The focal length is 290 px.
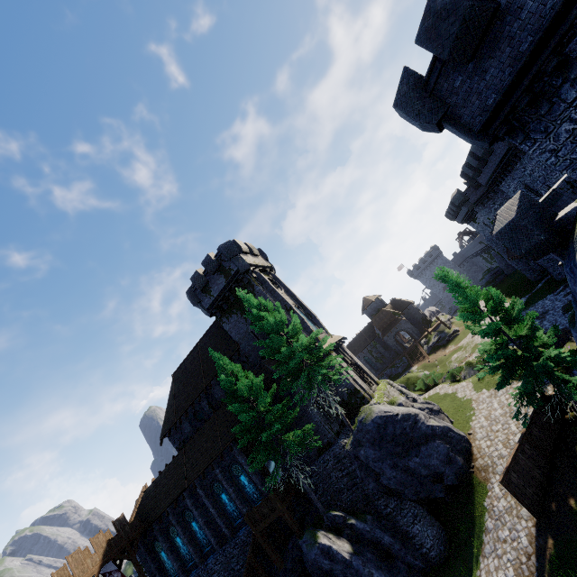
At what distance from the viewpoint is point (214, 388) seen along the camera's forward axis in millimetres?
30062

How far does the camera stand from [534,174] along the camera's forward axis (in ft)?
80.9

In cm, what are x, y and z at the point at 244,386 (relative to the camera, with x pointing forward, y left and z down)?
(2066, 313, 700)

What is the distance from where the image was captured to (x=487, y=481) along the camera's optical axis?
1669 cm

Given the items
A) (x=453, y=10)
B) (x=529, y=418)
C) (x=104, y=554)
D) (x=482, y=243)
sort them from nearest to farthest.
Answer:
(x=453, y=10), (x=529, y=418), (x=104, y=554), (x=482, y=243)

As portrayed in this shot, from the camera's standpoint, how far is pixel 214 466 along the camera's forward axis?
1025 inches

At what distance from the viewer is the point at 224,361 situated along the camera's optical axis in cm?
2212

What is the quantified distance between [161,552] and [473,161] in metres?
49.7

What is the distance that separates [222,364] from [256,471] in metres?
10.5

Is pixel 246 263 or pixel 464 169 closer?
pixel 246 263

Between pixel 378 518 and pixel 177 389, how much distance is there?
24.8 metres

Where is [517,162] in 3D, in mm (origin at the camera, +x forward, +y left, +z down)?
(24875, -19783, -10844)

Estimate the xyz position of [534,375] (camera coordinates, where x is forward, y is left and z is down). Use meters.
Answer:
(15.44, -13.15, 4.66)

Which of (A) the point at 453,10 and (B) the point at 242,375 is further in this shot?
(B) the point at 242,375

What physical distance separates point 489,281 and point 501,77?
71781 mm

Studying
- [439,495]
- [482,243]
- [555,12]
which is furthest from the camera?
[482,243]

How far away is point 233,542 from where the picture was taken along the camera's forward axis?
82.3 feet

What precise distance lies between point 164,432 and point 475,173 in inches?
1721

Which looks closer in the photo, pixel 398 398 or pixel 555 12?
pixel 555 12

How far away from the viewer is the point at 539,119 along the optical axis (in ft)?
28.6

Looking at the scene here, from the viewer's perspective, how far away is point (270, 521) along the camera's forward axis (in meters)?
20.5

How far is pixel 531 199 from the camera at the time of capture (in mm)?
10672

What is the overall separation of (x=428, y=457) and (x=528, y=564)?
19.0 feet
